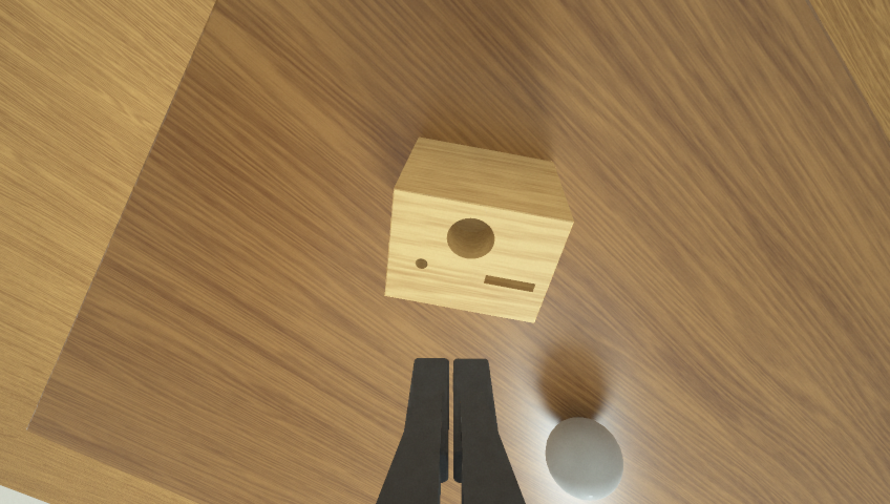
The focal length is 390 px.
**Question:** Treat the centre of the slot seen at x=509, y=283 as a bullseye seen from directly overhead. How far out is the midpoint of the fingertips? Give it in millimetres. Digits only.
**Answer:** 50

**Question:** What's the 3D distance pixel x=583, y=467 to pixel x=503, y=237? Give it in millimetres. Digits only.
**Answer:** 246

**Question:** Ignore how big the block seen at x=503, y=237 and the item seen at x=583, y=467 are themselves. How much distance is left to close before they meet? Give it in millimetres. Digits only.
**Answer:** 179

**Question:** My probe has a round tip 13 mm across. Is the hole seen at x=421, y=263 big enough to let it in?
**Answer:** No

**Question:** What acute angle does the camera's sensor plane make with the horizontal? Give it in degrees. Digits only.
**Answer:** 34

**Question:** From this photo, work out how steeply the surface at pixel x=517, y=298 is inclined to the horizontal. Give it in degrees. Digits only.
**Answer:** 0

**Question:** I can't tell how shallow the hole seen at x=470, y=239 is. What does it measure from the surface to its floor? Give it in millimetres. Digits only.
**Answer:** 26

